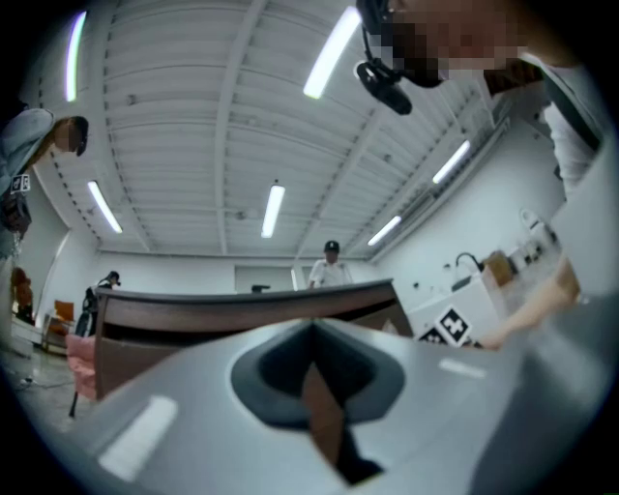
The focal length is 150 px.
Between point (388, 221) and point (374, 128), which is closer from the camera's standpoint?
point (374, 128)

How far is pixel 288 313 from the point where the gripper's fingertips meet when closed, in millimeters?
191

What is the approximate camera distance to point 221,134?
4.240 feet

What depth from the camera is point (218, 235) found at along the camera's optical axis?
288.1cm

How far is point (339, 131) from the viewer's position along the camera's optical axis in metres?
1.743

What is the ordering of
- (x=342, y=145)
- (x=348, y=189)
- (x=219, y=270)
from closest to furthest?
(x=342, y=145) < (x=348, y=189) < (x=219, y=270)

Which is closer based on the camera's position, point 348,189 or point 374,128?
point 374,128

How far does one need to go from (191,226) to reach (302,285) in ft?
9.727

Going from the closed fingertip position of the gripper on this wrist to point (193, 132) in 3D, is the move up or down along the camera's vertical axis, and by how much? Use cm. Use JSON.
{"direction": "up", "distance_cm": 152.9}

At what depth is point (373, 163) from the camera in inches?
90.28

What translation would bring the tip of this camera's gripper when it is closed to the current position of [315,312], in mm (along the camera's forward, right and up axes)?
(189, 5, -86)

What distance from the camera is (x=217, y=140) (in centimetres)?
131.2

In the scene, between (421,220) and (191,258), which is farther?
(421,220)

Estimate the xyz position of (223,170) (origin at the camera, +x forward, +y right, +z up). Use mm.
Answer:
(1766, -1240, 1124)

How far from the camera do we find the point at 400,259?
14.353ft

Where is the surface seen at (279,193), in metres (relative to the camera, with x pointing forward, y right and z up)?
(2.045, -0.458, 0.809)

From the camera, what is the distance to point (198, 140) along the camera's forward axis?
135.6 cm

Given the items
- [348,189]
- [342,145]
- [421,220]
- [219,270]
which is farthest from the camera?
[421,220]

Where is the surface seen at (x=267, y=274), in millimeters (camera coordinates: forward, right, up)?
(3666, -1110, -672)

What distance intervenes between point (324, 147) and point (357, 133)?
553 mm

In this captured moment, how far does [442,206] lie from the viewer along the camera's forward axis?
3135 millimetres

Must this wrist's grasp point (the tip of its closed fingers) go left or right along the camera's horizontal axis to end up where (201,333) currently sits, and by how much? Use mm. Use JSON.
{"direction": "left", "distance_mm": 205}

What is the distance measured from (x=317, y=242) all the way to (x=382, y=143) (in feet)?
9.096

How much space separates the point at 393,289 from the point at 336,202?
8.985 feet

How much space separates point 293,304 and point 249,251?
3.547 m

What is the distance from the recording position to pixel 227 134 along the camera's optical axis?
1.441 meters

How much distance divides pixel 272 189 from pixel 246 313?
2.016 m
